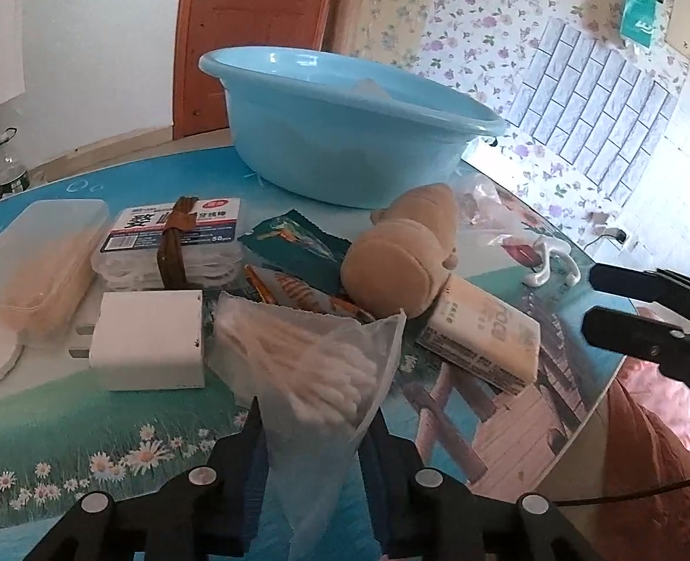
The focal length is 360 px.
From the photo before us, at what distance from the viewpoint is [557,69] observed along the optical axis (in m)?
1.168

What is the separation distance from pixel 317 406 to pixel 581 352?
8.06 inches

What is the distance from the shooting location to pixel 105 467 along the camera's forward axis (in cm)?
9.8

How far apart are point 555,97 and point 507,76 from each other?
23.9 cm

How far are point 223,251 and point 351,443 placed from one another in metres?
0.102

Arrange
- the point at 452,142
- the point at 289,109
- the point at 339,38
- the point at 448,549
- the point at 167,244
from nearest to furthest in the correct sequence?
the point at 448,549 → the point at 167,244 → the point at 289,109 → the point at 452,142 → the point at 339,38

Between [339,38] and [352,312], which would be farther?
[339,38]

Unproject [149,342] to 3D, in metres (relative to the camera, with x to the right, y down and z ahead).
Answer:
(-0.071, 0.022, 0.118)

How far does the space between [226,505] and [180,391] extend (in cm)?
7.8

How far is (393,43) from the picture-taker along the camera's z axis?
5.324 ft

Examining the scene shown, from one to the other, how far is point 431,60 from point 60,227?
6.120 ft

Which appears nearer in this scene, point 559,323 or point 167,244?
point 167,244

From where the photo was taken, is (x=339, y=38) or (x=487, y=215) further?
(x=339, y=38)

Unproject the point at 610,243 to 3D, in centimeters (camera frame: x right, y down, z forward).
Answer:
(118.1, -19.5, 128.3)

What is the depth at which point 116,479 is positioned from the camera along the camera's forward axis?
0.316 ft

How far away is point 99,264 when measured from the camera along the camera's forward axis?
143 millimetres

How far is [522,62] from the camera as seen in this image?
1.261 metres

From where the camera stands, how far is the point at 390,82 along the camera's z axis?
364 millimetres

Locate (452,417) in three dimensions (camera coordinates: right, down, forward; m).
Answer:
(0.050, 0.061, 0.152)

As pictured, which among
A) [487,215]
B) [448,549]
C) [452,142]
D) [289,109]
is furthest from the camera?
[487,215]

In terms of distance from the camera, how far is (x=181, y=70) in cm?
133.1

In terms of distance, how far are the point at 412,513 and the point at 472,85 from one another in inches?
71.81

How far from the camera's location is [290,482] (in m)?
0.101
